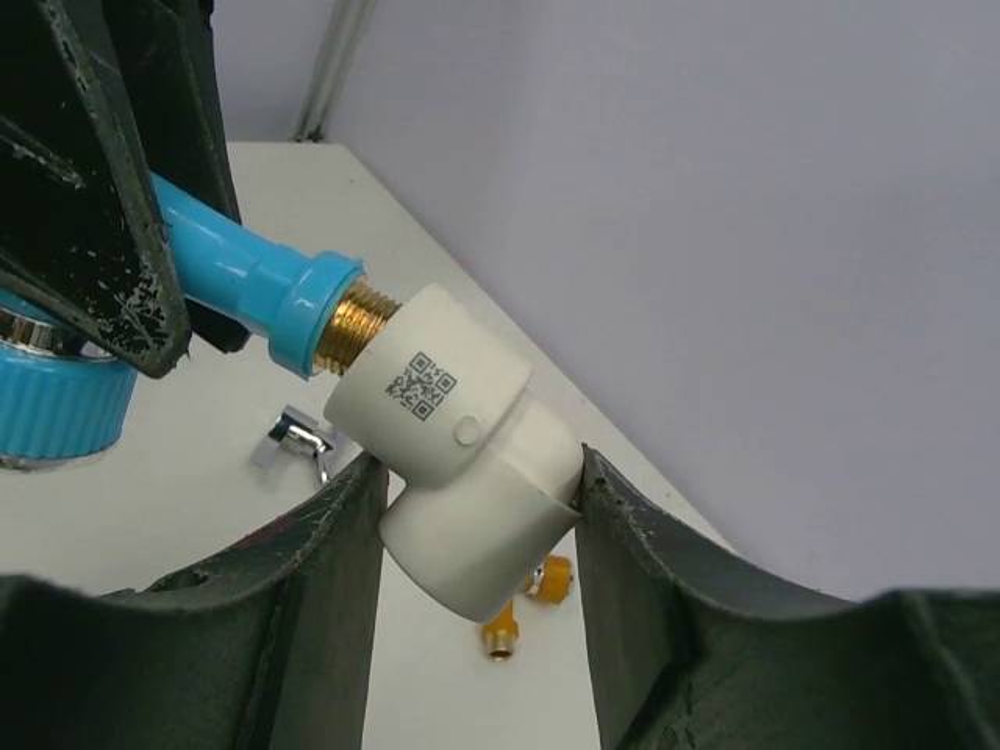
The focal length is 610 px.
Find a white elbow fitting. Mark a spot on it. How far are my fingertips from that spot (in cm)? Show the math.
Where the fingertips would meet: at (484, 463), depth ~ 14.9 cm
White elbow fitting: at (435, 402), depth ~ 11.8 cm
Ahead = object depth - fingertip depth = 11.8 - 14.9 = -3.1 cm
Right of the fingertips ~ -0.9 cm
Down from the fingertips ~ -1.6 cm
Total distance = sqrt(ahead**2 + right**2 + down**2) = sqrt((-3.1)**2 + (-0.9)**2 + (-1.6)**2) = 3.6 cm
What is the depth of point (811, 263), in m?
0.579
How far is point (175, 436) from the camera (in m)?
0.440
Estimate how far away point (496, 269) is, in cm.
78.3
